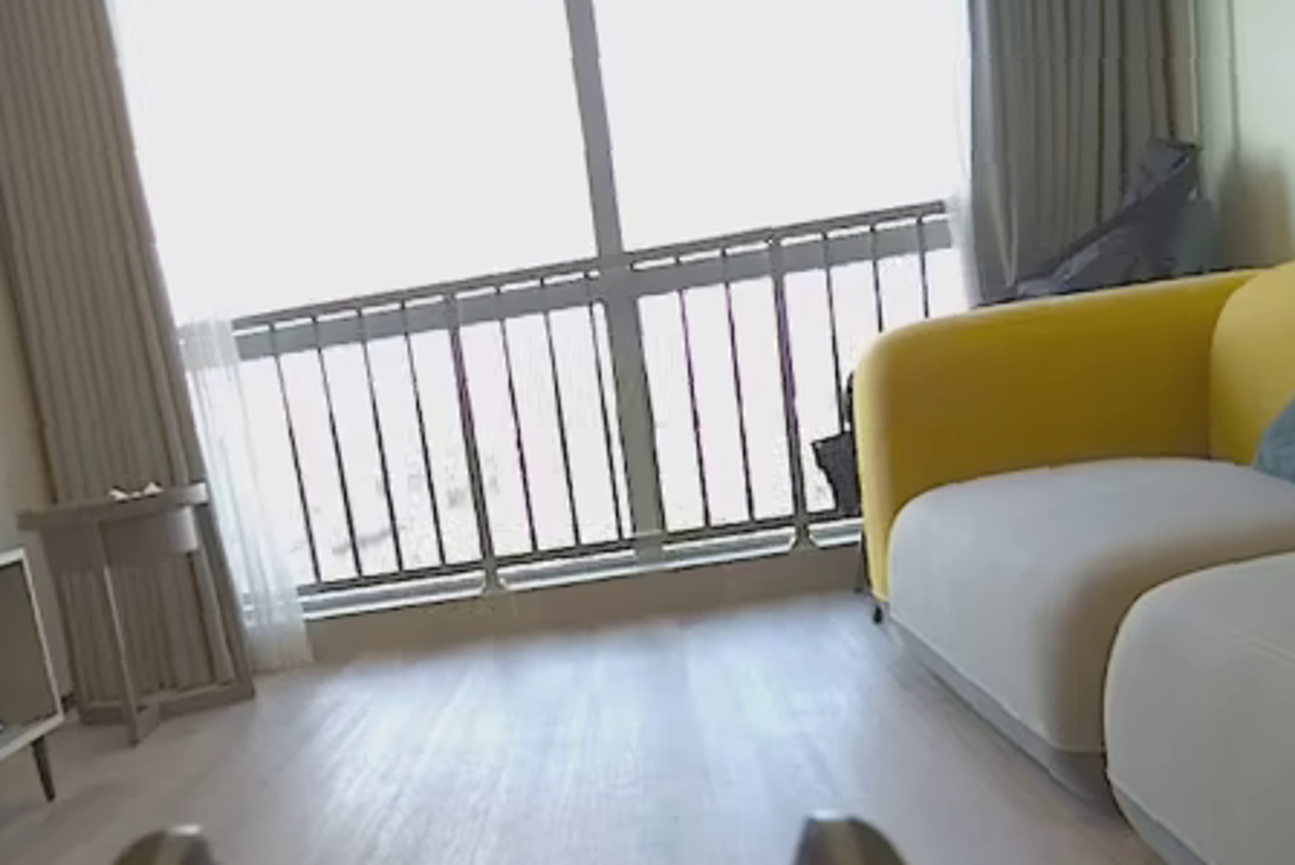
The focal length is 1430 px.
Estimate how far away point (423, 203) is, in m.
3.811
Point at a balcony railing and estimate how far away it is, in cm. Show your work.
Pixel: (553, 415)
Edge pixels: (590, 261), (641, 558)
Size in pixels = √((641 − 590)² + (558 − 261)²) = 301 px
Physical size ≈ 80.1 cm
Depth = focal length × physical size / size in pixels = 1430 × 80.1 / 301 = 380.5 cm
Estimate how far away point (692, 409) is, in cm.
383.9
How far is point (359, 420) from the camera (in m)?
3.889
